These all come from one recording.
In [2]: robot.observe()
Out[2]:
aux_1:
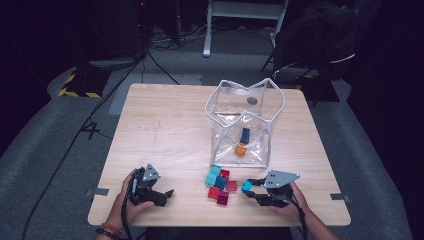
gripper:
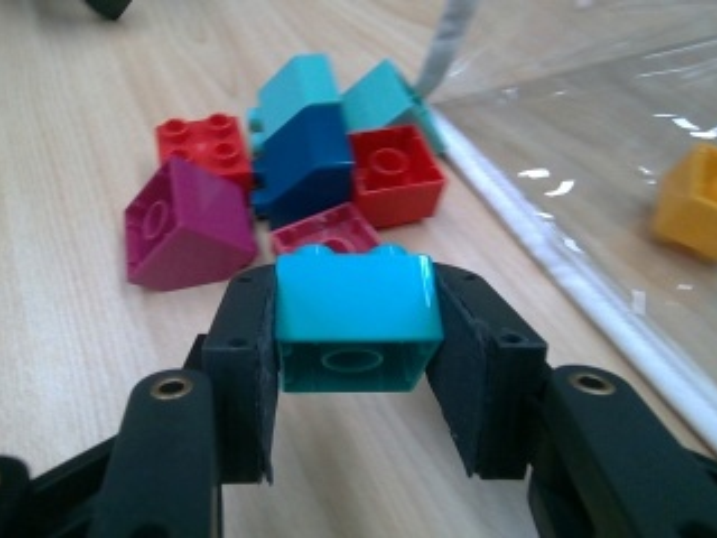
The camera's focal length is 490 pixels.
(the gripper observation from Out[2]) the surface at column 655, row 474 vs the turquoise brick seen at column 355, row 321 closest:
the surface at column 655, row 474
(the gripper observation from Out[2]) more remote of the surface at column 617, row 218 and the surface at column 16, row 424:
the surface at column 617, row 218
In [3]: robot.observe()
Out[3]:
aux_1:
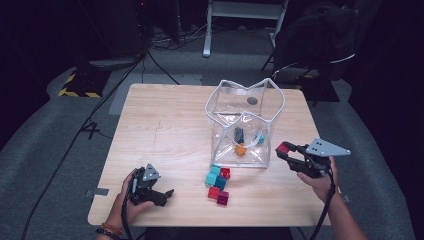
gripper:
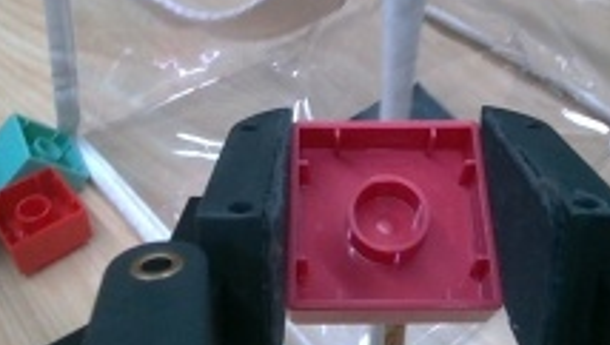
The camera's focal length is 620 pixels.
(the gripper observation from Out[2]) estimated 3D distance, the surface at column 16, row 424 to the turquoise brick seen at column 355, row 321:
10.7 centimetres
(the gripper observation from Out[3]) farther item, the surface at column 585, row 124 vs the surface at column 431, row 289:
the surface at column 585, row 124
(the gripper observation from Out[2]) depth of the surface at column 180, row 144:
17.3 centimetres
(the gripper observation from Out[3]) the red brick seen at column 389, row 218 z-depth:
9.9 centimetres
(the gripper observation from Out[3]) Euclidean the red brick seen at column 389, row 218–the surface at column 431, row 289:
1.3 centimetres
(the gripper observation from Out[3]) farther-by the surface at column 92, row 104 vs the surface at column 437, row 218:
21.3 centimetres
